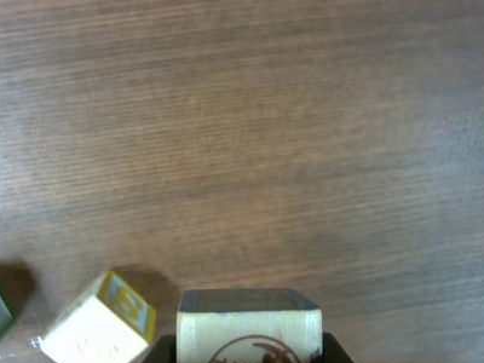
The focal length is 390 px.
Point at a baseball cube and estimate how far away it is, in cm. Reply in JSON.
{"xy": [251, 328], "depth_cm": 8.1}
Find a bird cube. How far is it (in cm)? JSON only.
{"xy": [99, 334], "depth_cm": 14.9}
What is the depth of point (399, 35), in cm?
16.7
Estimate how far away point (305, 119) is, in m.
0.17
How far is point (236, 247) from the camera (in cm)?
18.0
